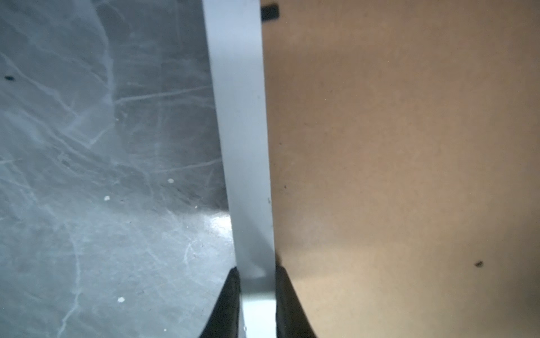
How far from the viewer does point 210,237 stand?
127mm

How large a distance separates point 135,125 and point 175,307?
12.4 cm

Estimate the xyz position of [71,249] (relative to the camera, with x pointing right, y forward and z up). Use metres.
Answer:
(-0.123, 0.122, -0.048)

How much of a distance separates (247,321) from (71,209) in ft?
0.412

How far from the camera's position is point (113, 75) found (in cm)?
9.7

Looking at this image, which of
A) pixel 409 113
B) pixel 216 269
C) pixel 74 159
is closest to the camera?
pixel 409 113

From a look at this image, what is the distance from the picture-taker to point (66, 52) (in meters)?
0.093

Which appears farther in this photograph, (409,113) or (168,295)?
(168,295)

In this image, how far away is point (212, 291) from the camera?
0.139 meters

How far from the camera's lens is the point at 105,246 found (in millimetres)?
123

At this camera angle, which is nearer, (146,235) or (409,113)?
(409,113)

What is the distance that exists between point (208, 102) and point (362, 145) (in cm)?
8.1

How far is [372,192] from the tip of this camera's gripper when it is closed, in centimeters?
7.0

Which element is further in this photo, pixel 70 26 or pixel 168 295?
pixel 168 295

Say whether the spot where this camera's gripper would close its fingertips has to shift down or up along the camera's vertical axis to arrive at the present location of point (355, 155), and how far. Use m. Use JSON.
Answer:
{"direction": "up", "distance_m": 0.057}

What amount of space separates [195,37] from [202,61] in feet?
0.035

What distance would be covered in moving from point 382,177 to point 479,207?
0.187 feet

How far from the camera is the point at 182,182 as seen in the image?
0.115 m

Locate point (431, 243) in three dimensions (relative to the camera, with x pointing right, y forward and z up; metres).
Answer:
(0.095, 0.103, -0.038)

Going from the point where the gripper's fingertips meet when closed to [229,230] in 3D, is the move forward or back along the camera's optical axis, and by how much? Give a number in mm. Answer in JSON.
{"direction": "forward", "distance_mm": 32}

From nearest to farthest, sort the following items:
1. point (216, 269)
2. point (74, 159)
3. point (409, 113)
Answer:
point (409, 113) → point (74, 159) → point (216, 269)

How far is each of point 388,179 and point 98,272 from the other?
0.612ft

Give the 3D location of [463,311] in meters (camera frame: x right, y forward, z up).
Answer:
(0.132, 0.121, -0.085)

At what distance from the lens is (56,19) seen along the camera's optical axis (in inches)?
3.51

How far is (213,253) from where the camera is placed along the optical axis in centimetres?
13.0

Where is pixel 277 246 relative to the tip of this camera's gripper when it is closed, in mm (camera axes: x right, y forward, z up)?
(12, 23, 7)

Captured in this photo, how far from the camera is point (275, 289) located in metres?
0.088
